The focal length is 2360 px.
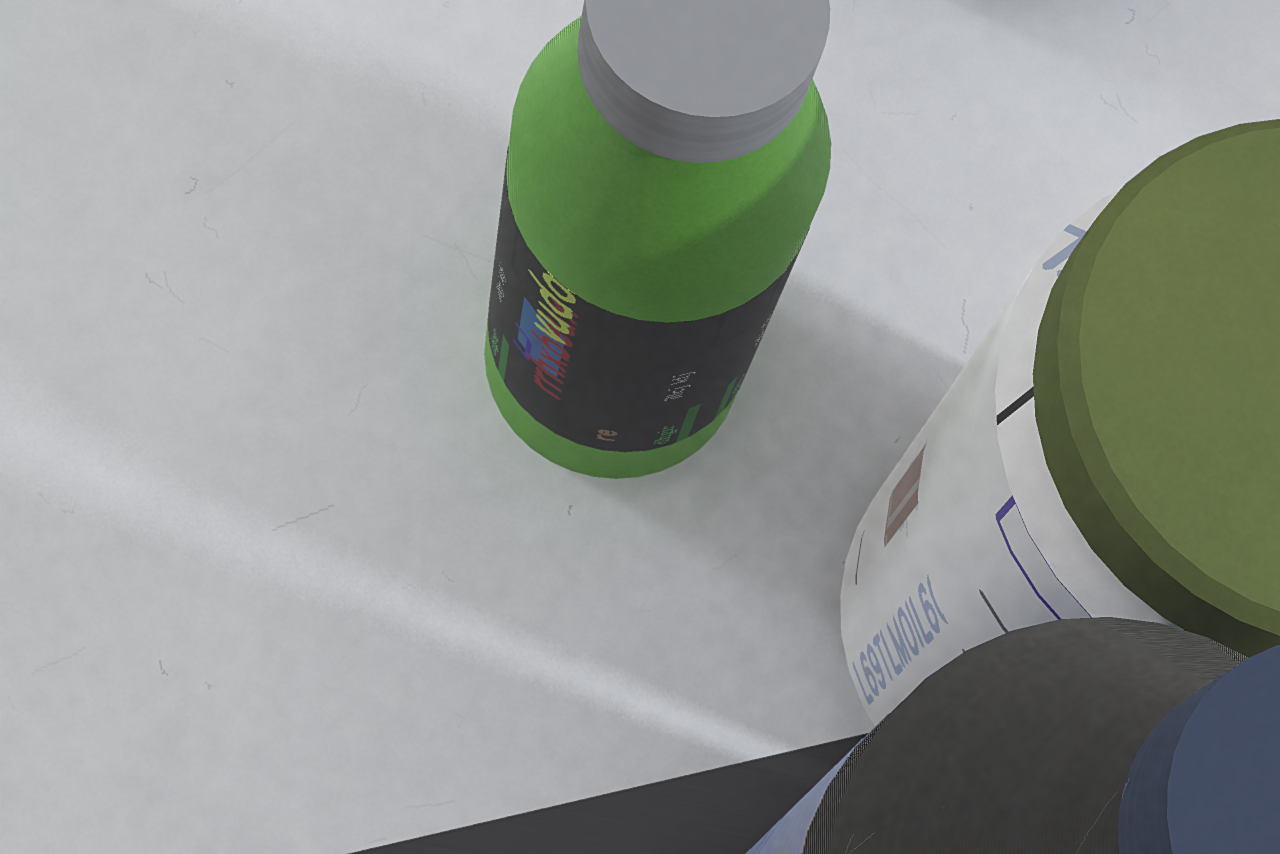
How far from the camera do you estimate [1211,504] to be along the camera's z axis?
0.876 ft

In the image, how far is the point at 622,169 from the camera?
301mm

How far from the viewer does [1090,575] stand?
28.2 centimetres

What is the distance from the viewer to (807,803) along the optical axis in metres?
0.279

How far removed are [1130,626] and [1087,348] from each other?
38mm

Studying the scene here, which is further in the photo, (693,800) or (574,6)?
(574,6)

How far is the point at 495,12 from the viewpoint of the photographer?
422 millimetres

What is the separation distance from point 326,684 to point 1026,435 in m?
0.142

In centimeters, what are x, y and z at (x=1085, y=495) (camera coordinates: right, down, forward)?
(5.1, 0.8, 27.2)

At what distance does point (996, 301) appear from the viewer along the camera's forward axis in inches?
16.32

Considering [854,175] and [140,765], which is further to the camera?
[854,175]

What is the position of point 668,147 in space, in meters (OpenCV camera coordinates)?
(0.004, -0.034, 0.291)

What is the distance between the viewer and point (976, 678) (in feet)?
0.794

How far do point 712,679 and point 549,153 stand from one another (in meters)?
0.112

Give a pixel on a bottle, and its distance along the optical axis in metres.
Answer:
(651,222), 0.306 metres

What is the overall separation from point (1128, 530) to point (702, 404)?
0.113 metres

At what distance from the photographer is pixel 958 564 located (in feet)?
1.031

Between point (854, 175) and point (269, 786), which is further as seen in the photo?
point (854, 175)
